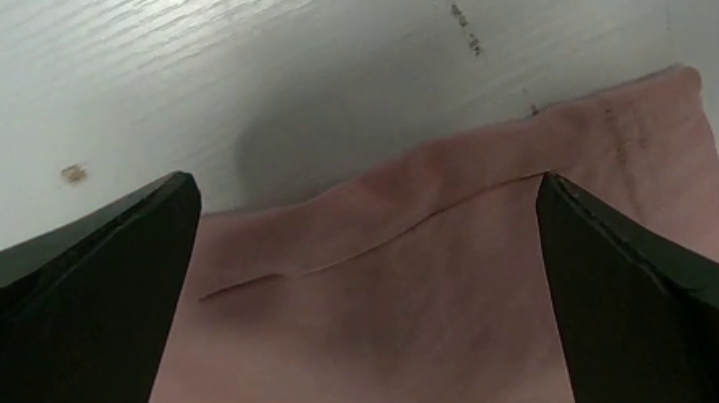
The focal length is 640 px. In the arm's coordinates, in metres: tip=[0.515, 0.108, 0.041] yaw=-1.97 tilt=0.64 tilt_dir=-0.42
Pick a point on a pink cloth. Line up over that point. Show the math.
Pink cloth: at (363, 351)
Where the gripper would land: (370, 161)
Gap right in the image ≈ -0.002 m
Gap up in the image ≈ -0.059 m
Image right, in the arm's axes = (cos(yaw), sin(yaw)) = (cos(-1.97), sin(-1.97)) = (-0.389, -0.921)
Image up, in the arm's axes = (-sin(yaw), cos(yaw)) = (0.921, -0.389)
Move = gap right × image right + gap up × image up = -0.002 × (-0.389, -0.921) + (-0.059) × (0.921, -0.389) = (-0.054, 0.025) m
Target = tip + move = (0.515, 0.108) + (-0.054, 0.025) = (0.461, 0.133) m
Distance to move = √((-0.054)² + 0.025²) = 0.060 m
Lined up to begin with (within 0.02 m)? 0.060 ≥ 0.02, so no
